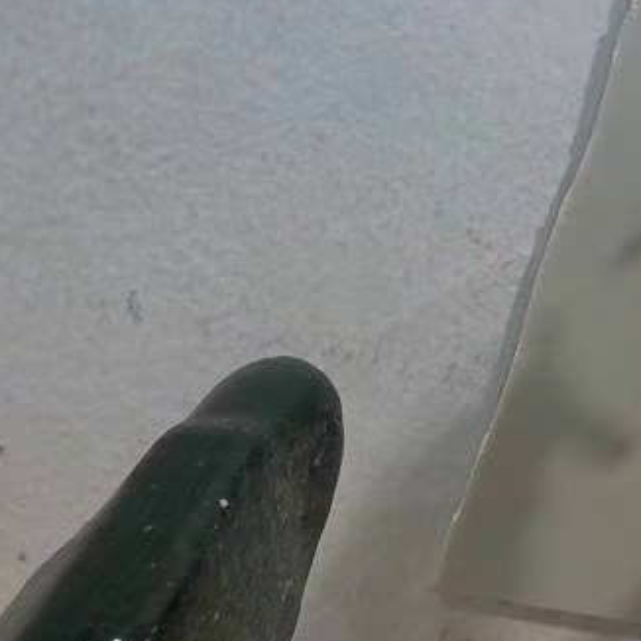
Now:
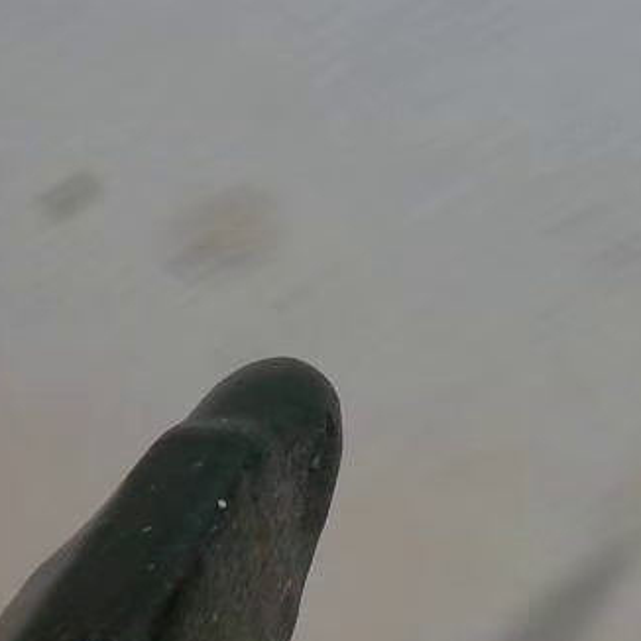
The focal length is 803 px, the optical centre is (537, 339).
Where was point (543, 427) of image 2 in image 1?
hidden
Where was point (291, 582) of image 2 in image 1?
on the gripper
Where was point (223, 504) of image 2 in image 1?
on the gripper
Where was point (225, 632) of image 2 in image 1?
on the gripper
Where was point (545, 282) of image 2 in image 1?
hidden
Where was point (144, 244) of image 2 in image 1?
out of view
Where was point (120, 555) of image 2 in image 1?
on the gripper
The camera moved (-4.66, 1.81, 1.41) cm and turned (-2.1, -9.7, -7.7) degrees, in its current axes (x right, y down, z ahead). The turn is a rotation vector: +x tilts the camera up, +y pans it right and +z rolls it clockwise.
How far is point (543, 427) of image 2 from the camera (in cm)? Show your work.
Match in image 1: hidden, so can't triangulate
Estimated depth ≈ 22.7 cm
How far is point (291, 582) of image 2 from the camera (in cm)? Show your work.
Match in image 1: it moves with the camera, so can't triangulate
Estimated depth ≈ 8.5 cm
